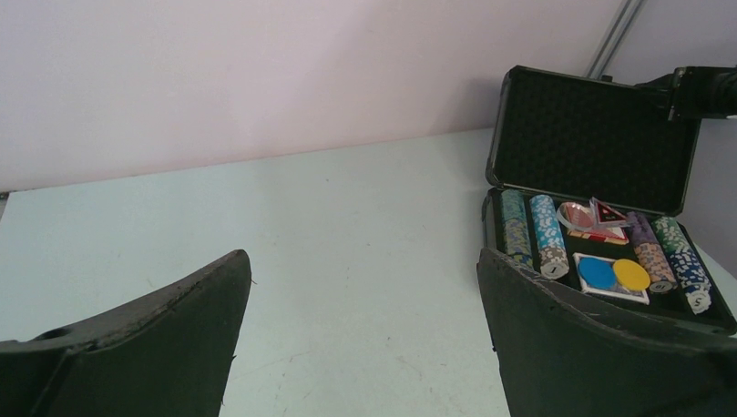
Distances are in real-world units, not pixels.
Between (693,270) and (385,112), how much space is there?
1.829 feet

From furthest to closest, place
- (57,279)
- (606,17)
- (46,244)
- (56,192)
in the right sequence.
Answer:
(606,17) → (56,192) → (46,244) → (57,279)

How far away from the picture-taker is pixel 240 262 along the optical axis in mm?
137

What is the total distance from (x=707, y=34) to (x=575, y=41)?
207 millimetres

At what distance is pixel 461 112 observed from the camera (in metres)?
0.832

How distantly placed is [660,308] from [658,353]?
2.003ft

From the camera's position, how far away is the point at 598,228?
0.613 meters

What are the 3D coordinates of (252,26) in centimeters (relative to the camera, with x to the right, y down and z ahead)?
(-17.0, -26.6, 57.2)

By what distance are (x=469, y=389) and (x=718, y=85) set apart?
54.1 cm

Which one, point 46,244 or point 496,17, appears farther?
point 496,17

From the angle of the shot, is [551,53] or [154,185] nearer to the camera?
[154,185]

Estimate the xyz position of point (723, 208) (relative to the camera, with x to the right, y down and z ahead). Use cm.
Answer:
(63.5, 0.1, 69.6)

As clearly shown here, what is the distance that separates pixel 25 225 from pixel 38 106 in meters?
0.177

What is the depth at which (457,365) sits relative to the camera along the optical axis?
19.64 inches

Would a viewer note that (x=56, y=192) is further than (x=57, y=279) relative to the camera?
Yes

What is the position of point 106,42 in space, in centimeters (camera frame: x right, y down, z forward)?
(-35.4, -22.4, 52.3)

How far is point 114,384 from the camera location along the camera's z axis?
0.225 feet

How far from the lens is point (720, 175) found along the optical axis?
2.266ft

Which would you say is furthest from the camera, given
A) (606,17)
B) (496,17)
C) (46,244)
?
(606,17)

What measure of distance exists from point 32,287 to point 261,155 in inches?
15.44

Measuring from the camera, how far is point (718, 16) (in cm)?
65.5

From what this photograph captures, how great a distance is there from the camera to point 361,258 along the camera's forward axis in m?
0.599

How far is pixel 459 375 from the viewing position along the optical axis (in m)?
0.490
